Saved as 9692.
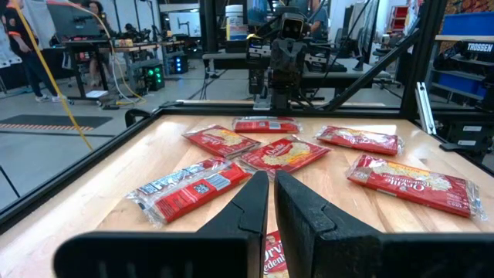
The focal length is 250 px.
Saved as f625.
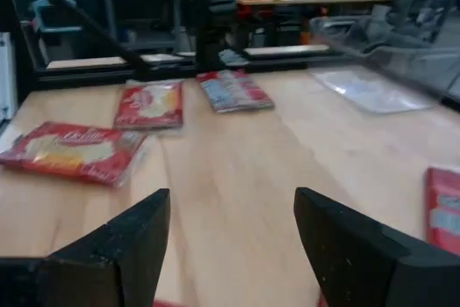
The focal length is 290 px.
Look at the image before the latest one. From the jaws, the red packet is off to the right as seen in the photo.
